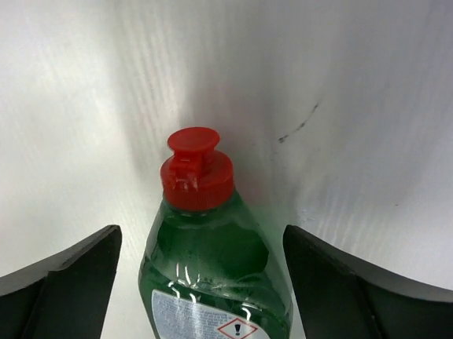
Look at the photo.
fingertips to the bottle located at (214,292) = 3.4 cm
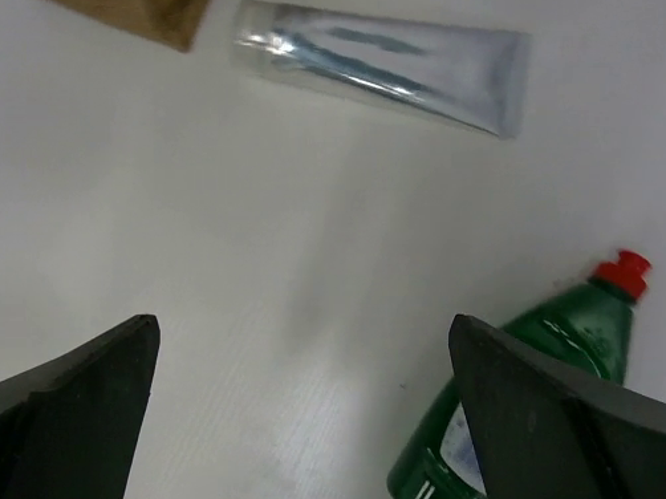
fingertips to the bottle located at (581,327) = 21.6 cm
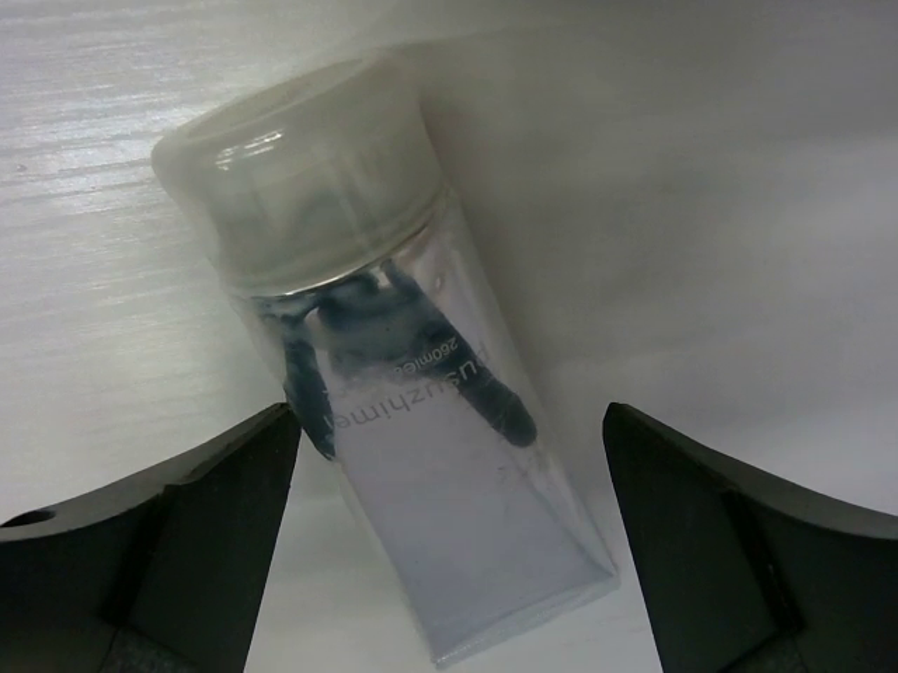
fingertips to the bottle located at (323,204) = 7.8 cm
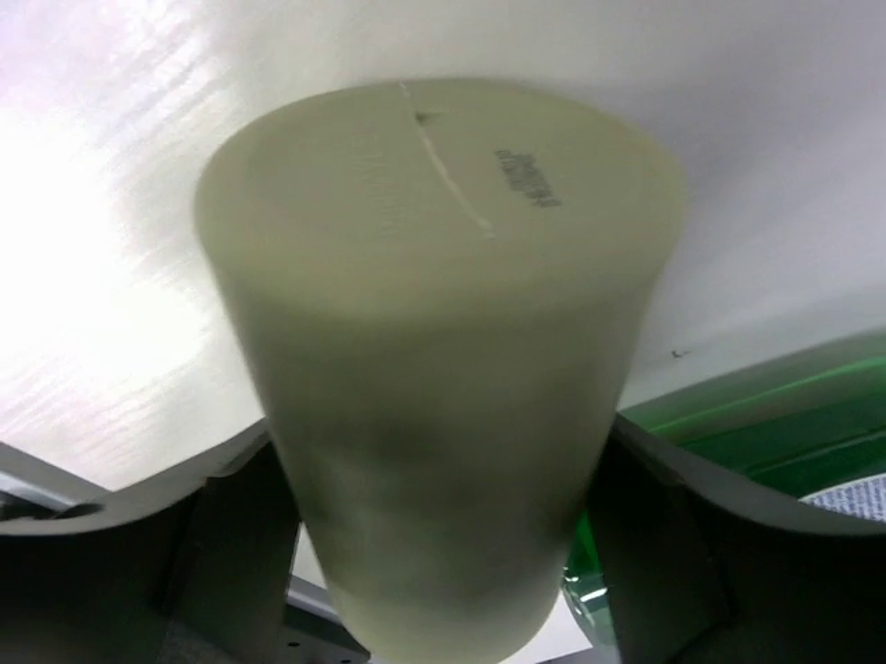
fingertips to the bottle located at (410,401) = 7.3 cm
